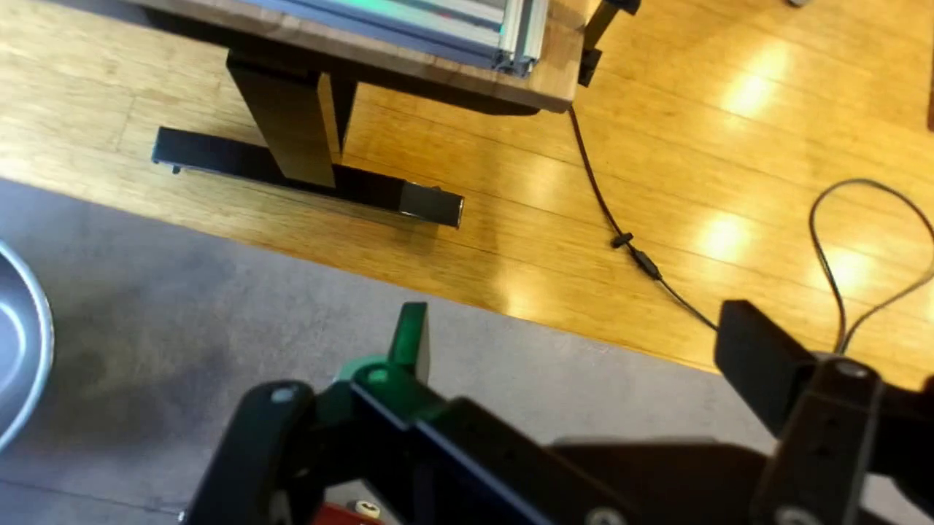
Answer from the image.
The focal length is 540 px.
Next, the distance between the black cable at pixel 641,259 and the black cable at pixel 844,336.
60.7 centimeters.
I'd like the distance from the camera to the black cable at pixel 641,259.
127.6 centimeters.
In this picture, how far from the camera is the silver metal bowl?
39.1 centimeters.
